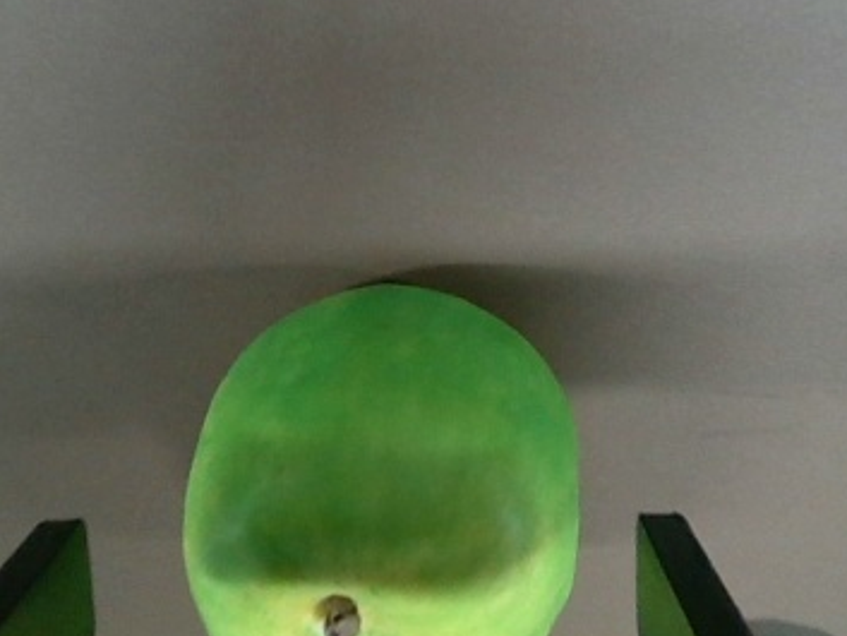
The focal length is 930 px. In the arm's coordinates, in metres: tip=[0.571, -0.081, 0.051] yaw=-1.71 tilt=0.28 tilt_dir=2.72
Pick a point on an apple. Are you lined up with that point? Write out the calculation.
Apple: pixel (385, 500)
Going straight down, the gripper lands at: (364, 533)
Gap right in the image ≈ 0.004 m
Gap up in the image ≈ 0.012 m
Image right, in the arm's axes = (cos(yaw), sin(yaw)) = (cos(-1.71), sin(-1.71)) = (-0.139, -0.990)
Image up, in the arm's axes = (-sin(yaw), cos(yaw)) = (0.990, -0.139)
Move = gap right × image right + gap up × image up = 0.004 × (-0.139, -0.990) + 0.012 × (0.990, -0.139) = (0.011, -0.006) m
Goal = tip + move = (0.571, -0.081) + (0.011, -0.006) = (0.582, -0.087) m
Distance to move = √(0.011² + (-0.006)²) = 0.013 m
Lined up (within 0.02 m)? 0.013 < 0.02, so yes
